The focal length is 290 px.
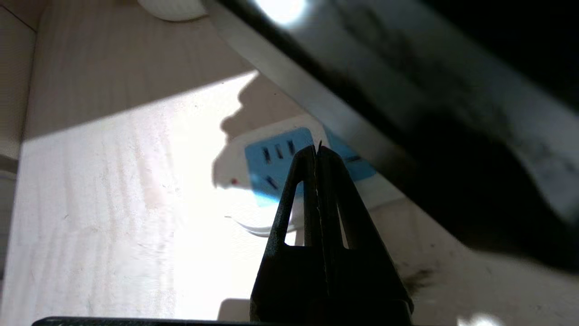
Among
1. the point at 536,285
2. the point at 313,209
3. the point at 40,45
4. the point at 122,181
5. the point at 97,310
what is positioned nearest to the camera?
the point at 313,209

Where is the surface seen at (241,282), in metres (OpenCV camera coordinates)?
(-0.025, 0.062, 0.159)

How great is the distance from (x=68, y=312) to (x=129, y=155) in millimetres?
97

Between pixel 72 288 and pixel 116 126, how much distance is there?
0.347 ft

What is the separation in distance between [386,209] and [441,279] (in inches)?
1.63

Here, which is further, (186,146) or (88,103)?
(88,103)

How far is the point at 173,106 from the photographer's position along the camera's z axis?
205 mm

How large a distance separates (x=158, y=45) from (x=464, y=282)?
0.254 m

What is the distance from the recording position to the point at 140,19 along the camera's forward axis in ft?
0.788

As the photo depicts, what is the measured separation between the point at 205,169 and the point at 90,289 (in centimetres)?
9.5

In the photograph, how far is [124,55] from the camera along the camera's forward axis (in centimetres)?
23.0

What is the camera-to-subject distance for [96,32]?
24.4 cm

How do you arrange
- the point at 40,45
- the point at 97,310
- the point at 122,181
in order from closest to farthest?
the point at 97,310
the point at 122,181
the point at 40,45

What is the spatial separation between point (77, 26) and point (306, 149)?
254 millimetres

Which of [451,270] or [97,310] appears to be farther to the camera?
[97,310]

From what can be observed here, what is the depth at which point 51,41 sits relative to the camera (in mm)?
249

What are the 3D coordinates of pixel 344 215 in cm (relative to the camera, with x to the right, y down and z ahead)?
(1.8, 1.5, 9.4)

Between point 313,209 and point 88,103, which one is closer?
point 313,209

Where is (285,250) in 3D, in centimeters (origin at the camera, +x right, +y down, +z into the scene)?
(-0.1, 2.2, 8.0)

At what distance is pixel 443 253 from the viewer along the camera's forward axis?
0.478ft

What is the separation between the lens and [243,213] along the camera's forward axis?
14.7cm

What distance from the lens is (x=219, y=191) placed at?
0.580 feet

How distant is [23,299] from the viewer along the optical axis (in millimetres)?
175
